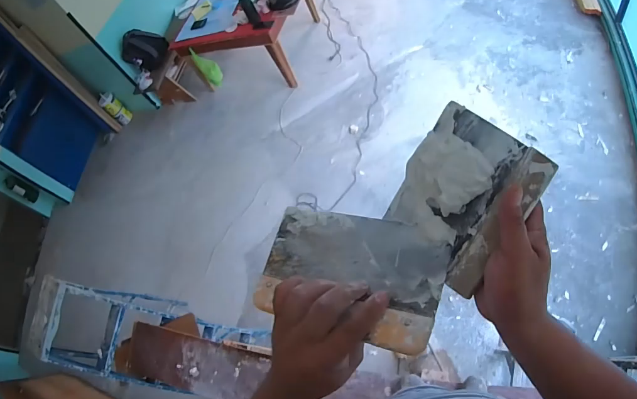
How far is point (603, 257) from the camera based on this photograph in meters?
1.83

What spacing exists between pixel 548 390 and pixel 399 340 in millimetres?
170

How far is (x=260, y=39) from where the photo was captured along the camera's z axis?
2.49 m

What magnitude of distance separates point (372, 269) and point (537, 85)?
2.77 meters

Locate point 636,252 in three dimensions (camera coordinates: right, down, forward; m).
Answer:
(1.953, 0.276, 1.760)

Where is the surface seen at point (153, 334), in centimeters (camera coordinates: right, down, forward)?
(-76.4, 58.6, 155.8)

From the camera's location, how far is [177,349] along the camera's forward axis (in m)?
1.51

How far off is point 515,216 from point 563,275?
209.9 cm

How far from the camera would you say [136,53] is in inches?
107.14

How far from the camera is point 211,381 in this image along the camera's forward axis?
1.44 metres

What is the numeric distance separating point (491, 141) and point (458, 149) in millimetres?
33

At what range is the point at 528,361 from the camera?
298mm

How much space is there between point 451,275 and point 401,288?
0.159ft

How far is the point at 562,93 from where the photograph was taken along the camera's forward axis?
2350 mm

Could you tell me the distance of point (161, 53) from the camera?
2.83m

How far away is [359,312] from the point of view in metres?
0.32

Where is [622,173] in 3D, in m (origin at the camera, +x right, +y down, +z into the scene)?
(1.996, -0.236, 1.975)
